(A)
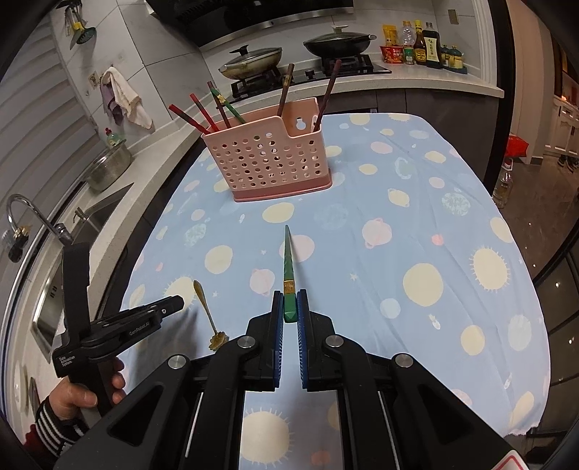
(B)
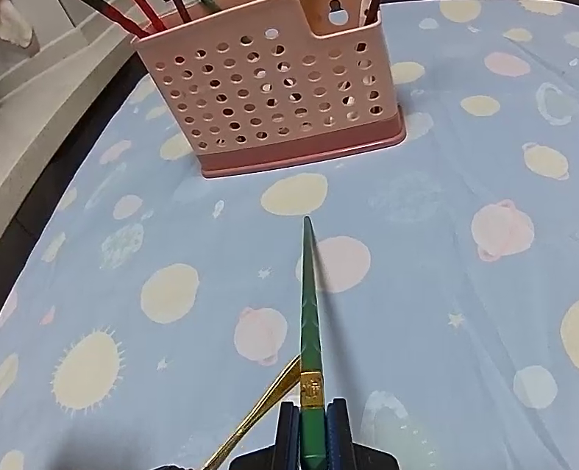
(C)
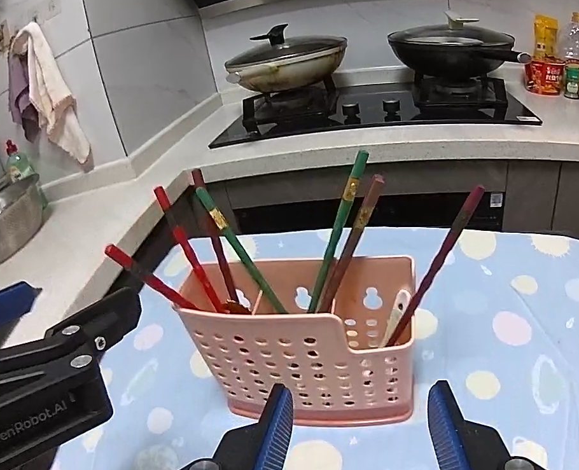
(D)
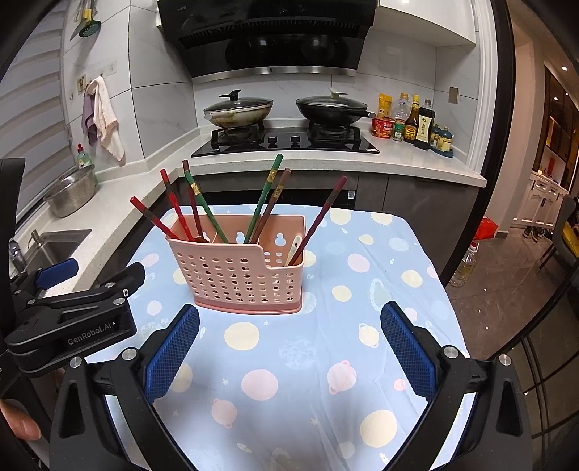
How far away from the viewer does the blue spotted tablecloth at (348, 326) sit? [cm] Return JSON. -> {"estimate_cm": 32.2}
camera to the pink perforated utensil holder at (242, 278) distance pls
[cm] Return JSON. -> {"estimate_cm": 29.3}
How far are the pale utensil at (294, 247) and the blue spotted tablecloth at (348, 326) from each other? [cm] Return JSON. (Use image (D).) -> {"estimate_cm": 14.6}
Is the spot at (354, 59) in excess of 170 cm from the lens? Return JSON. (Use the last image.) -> {"estimate": false}
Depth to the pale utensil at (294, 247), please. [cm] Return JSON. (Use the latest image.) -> {"estimate_cm": 32.3}
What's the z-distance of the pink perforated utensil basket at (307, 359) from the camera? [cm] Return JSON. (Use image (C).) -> {"estimate_cm": 28.5}
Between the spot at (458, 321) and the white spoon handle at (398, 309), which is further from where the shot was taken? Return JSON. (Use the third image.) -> {"estimate": "spot at (458, 321)"}
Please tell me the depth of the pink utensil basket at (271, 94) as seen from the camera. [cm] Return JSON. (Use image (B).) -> {"estimate_cm": 33.8}
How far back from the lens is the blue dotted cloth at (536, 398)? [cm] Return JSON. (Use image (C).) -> {"estimate_cm": 29.2}
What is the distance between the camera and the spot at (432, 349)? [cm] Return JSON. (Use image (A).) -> {"estimate_cm": 17.7}
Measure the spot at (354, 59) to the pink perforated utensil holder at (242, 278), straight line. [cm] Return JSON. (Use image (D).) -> {"estimate_cm": 115.4}
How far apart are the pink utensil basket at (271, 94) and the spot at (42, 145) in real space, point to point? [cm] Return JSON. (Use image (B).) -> {"estimate_cm": 38.7}
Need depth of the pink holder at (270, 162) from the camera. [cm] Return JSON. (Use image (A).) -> {"estimate_cm": 33.5}
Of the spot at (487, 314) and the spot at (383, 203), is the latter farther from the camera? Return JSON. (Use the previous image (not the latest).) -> {"estimate": true}
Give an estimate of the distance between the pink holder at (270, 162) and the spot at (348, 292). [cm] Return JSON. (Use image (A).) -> {"estimate_cm": 22.4}
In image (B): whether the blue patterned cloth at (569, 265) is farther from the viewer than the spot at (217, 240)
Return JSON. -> {"estimate": false}
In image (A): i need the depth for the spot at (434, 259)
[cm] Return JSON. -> {"estimate_cm": 23.8}
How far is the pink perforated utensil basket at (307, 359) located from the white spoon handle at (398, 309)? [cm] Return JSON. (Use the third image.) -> {"estimate_cm": 8.6}
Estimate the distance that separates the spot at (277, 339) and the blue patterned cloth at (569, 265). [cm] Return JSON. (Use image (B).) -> {"estimate_cm": 18.1}
